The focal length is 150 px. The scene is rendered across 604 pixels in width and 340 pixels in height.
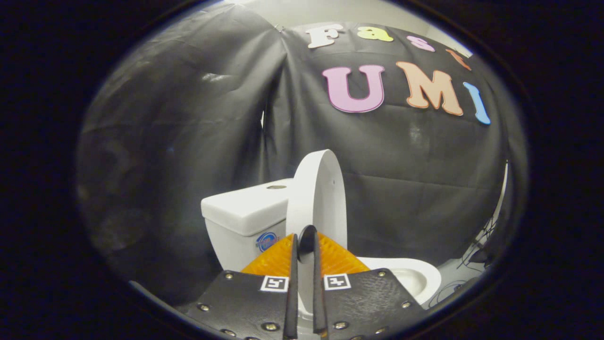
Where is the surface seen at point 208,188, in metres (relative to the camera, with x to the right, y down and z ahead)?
(-0.332, 0.049, 0.450)

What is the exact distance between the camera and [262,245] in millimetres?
197

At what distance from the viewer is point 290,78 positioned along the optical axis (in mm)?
734

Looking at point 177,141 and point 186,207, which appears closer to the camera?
point 177,141

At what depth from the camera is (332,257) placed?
96 millimetres

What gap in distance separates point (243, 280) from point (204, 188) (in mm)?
489

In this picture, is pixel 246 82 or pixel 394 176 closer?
pixel 246 82

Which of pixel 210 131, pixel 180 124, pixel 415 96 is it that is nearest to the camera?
pixel 180 124

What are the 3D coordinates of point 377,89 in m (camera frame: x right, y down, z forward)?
(0.348, -0.484, 0.587)

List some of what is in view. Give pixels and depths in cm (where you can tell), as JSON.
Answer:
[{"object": "tank", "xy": [245, 210], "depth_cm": 18.4}, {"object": "white toilet lid", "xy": [317, 198]}]

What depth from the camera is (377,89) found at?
58.6cm

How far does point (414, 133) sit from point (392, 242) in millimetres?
617

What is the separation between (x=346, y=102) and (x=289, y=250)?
77.9cm

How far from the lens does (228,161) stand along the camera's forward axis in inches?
19.78

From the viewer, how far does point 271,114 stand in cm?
69.4

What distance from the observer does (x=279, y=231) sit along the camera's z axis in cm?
23.4

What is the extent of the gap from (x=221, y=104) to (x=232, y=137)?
156mm

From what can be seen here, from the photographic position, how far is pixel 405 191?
0.605 m
